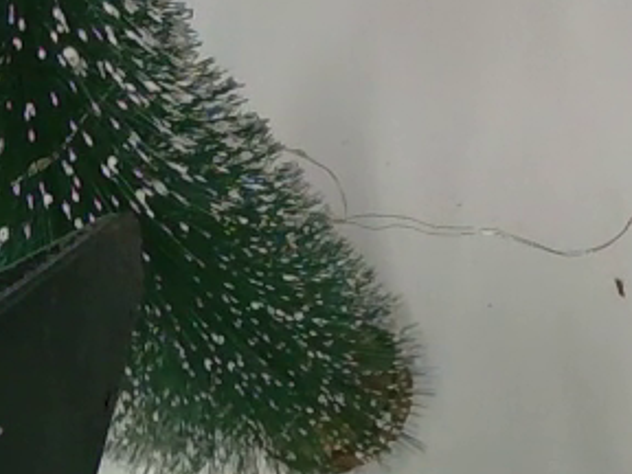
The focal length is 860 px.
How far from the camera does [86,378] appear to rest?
131 millimetres

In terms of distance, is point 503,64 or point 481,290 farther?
point 503,64

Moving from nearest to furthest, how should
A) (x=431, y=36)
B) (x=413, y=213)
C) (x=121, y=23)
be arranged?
(x=121, y=23) → (x=413, y=213) → (x=431, y=36)

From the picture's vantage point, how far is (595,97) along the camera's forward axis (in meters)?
0.475

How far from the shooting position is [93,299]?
0.133 metres

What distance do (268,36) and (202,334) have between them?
0.418 m

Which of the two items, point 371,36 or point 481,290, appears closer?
point 481,290

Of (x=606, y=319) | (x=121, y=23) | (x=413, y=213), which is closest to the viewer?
(x=121, y=23)

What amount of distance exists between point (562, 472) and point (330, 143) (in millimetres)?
244

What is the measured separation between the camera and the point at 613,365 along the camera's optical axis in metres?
0.412

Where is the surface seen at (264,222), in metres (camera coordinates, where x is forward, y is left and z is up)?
(0.226, 0.013, 0.004)

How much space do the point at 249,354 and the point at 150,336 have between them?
0.040 m

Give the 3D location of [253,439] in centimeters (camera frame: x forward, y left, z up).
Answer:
(30.1, 2.0, -6.8)

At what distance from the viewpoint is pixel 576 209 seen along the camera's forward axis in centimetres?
45.3

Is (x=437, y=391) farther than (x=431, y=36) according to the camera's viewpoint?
No

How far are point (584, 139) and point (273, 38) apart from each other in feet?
0.803

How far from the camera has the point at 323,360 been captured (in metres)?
0.299

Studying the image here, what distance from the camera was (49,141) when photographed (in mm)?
170

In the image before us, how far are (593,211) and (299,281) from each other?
245mm

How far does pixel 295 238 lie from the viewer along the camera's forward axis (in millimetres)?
247

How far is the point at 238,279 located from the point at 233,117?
4.3 cm

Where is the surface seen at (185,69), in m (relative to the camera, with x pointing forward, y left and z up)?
(0.180, 0.027, 0.035)

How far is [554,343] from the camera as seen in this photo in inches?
16.89
